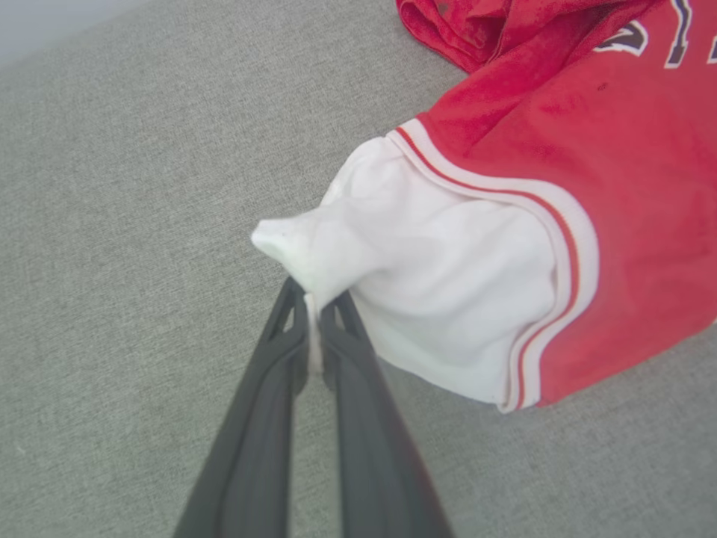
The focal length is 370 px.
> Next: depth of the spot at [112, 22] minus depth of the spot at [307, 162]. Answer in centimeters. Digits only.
5.3
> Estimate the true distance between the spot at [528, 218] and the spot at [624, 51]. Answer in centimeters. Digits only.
11.2
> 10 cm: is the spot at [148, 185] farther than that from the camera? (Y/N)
Y.
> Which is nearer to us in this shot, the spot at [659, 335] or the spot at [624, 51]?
spot at [659, 335]
